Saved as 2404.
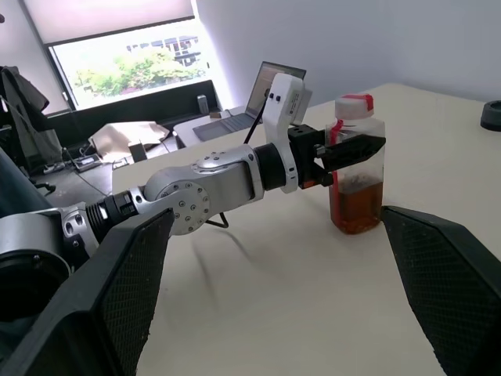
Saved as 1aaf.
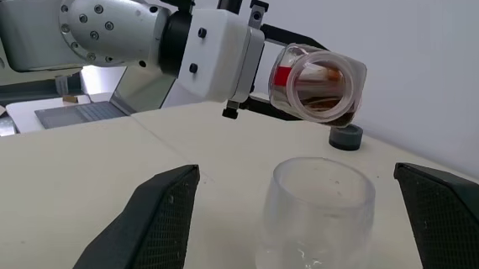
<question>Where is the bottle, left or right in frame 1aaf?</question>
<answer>Right.</answer>
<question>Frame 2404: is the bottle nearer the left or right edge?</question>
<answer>Right.</answer>
